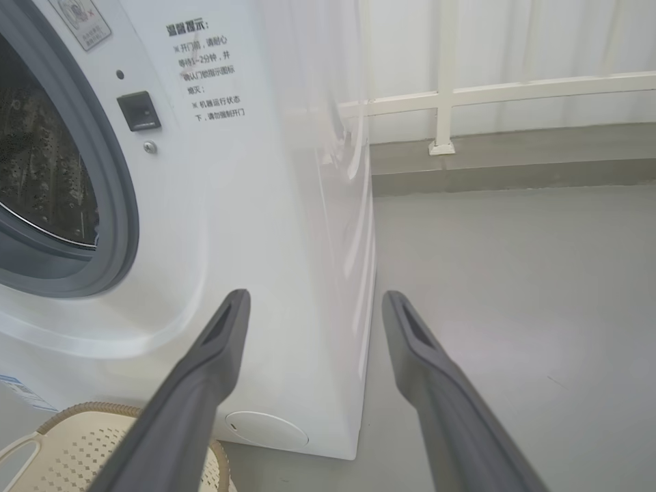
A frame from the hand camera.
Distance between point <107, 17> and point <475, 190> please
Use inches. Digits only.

39.0

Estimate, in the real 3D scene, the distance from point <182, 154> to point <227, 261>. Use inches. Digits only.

3.1

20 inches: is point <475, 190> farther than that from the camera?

Yes.

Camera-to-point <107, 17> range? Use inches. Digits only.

7.0

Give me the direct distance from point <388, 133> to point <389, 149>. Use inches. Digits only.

2.1

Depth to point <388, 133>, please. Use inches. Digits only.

46.6

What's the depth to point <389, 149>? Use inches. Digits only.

46.8

